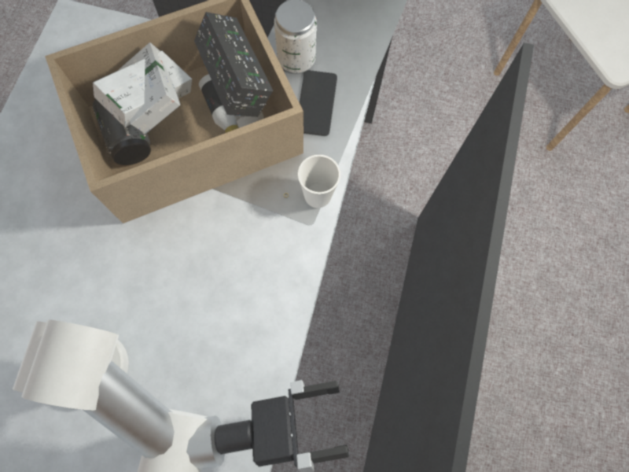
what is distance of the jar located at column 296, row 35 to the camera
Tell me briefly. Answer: Looking through the camera, the jar located at column 296, row 35 is about 106.2 cm away.
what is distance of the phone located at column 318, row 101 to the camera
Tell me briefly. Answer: Looking through the camera, the phone located at column 318, row 101 is about 115.1 cm away.
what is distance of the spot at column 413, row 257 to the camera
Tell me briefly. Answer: Looking through the camera, the spot at column 413, row 257 is about 180.1 cm away.
